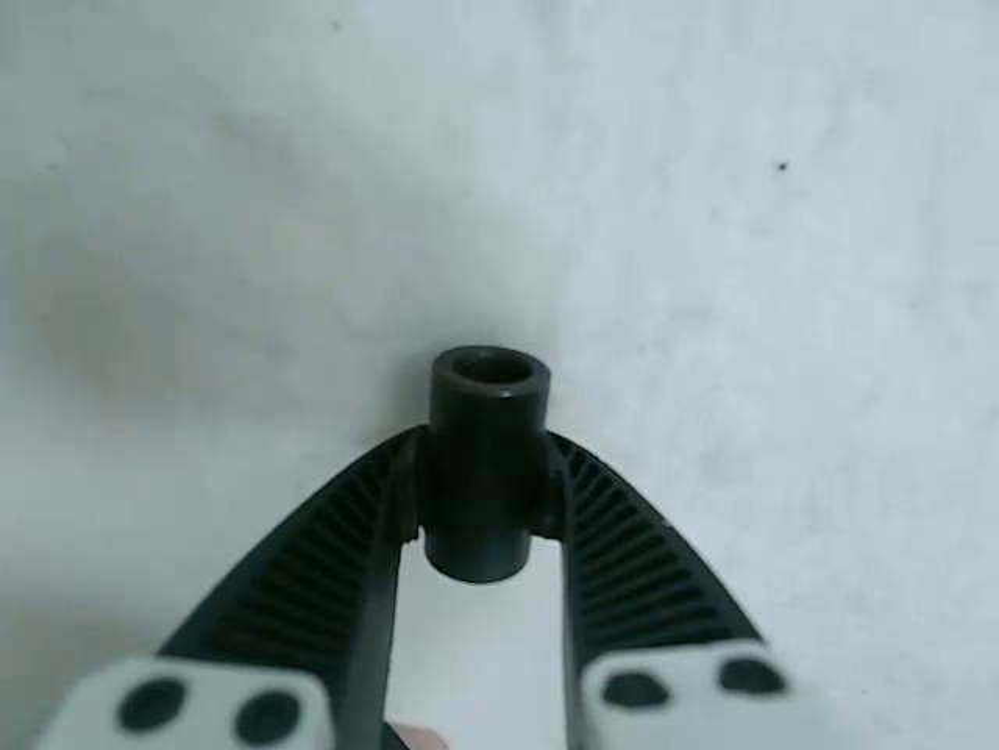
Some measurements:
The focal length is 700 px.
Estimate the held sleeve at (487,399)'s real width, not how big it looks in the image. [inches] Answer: around 0.9 inches
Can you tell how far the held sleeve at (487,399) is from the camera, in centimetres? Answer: around 11.4 centimetres
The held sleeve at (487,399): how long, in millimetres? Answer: around 43 millimetres
